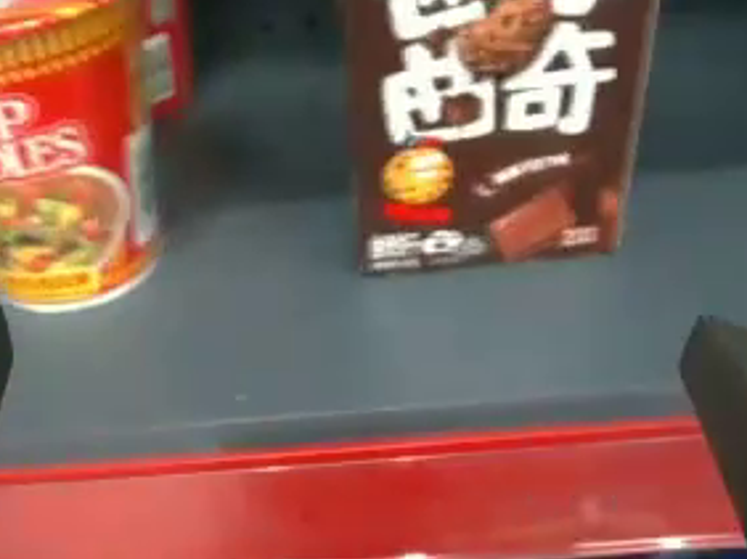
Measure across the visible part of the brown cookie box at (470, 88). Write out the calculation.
Real size ≈ 9.2 cm
Opposite edges: (350, 88), (645, 88)
Size in pixels = 645 - 350 = 295 px
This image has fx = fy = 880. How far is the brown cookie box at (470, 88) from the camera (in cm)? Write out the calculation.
Distance = focal length · real size / size in pixels = 880 · 9.2 / 295 = 27.4 cm
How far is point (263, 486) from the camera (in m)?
0.253
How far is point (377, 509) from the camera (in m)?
0.253
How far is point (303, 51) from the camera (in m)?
0.468
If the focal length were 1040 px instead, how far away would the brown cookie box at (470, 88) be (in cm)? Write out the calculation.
Distance = focal length · real size / size in pixels = 1040 · 9.2 / 295 = 32.4 cm
